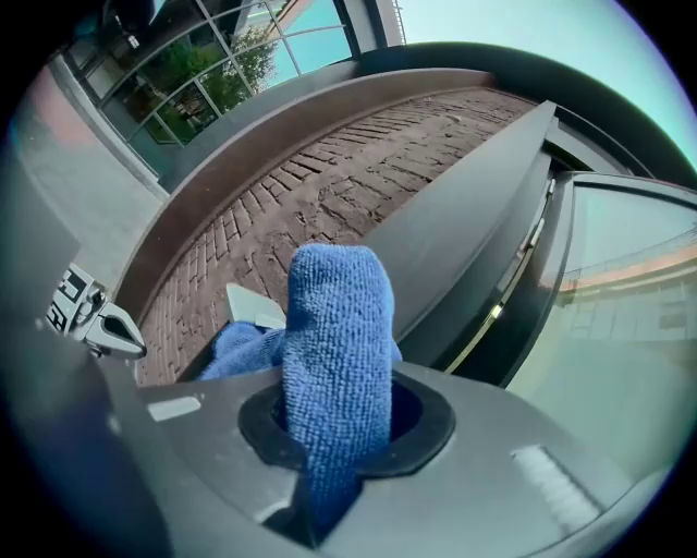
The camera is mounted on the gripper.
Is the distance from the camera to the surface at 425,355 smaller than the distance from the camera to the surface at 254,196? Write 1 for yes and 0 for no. 1
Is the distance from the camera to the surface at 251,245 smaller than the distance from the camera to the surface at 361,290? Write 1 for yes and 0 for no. 0
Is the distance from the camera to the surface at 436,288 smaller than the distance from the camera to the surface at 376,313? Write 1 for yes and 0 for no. 0
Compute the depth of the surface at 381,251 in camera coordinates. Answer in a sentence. The scene depth at the surface at 381,251 is 0.203 m.
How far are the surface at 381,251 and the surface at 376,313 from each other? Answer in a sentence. Taking depth into account, the surface at 381,251 and the surface at 376,313 are 0.150 m apart.
